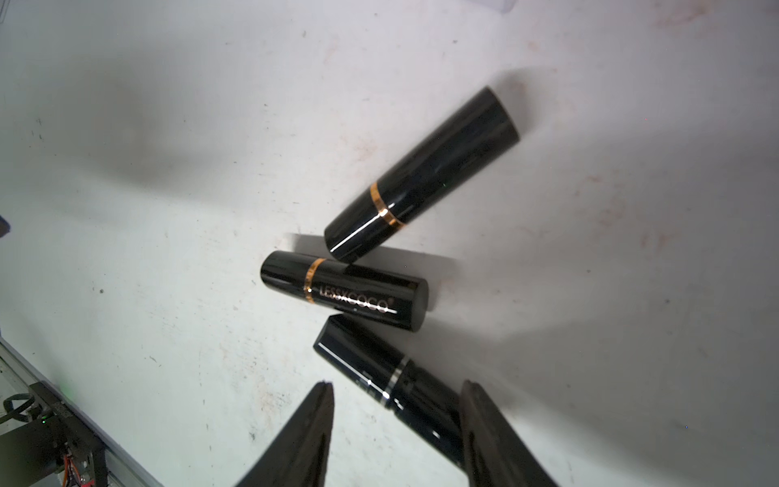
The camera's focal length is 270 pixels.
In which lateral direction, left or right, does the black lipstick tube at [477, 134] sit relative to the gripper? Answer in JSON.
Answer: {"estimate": "right"}
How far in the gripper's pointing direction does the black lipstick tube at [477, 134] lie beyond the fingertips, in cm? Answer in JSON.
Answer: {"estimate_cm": 2.5}
